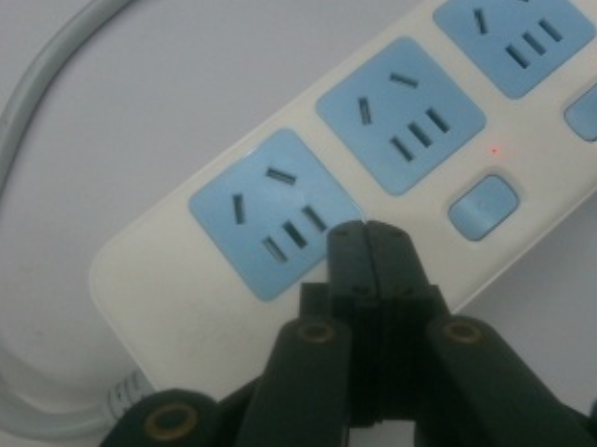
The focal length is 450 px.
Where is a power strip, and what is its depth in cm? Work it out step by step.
Position in the image: (466, 129)
Edge pixels: (318, 84), (475, 291)
Span in pixels = √((475 - 318)² + (291 - 84)²) = 260 px
Actual span ≈ 6.7 cm
Depth = focal length · actual span / span in pixels = 450 · 6.7 / 260 = 11.6 cm
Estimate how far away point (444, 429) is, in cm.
6.5
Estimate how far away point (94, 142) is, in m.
0.150
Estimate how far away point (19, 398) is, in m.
0.135
